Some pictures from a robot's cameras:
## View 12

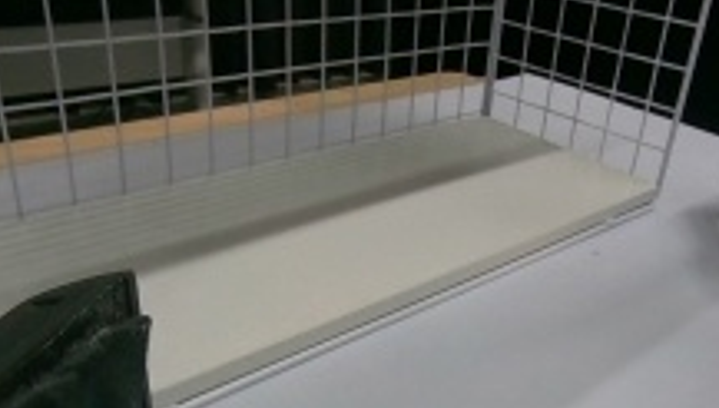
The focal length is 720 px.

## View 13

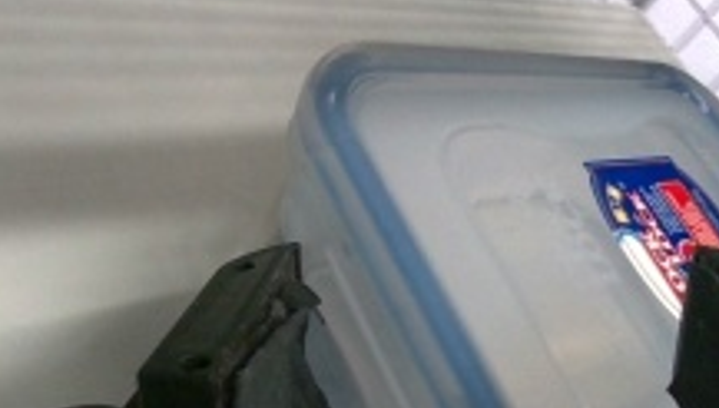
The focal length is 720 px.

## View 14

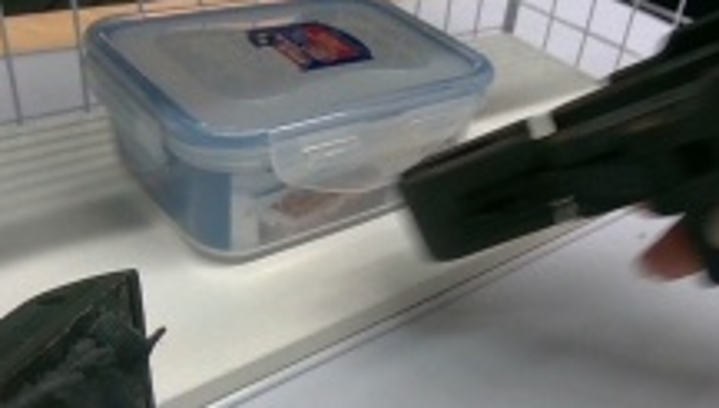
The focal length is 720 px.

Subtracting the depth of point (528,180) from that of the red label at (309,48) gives 0.082 meters.
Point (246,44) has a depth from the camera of 0.256 meters.
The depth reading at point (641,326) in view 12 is 0.331 meters.
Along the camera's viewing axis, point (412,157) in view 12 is 0.468 meters out.
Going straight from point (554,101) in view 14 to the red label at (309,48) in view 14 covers 0.162 meters.
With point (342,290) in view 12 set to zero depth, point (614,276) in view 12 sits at 0.050 meters.
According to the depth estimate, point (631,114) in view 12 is 0.618 meters from the camera.
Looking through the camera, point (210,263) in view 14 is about 0.239 meters away.
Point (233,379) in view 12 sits 0.276 meters from the camera.
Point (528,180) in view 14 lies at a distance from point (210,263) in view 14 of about 0.112 meters.
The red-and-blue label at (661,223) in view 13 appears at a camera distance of 0.126 meters.
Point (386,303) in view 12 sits 0.320 meters from the camera.
